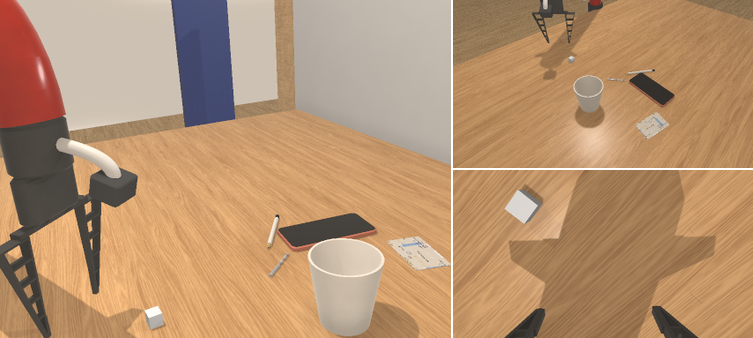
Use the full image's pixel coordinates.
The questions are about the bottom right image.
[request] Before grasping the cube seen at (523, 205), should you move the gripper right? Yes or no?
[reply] no
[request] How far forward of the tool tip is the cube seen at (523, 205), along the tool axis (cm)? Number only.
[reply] 2.1
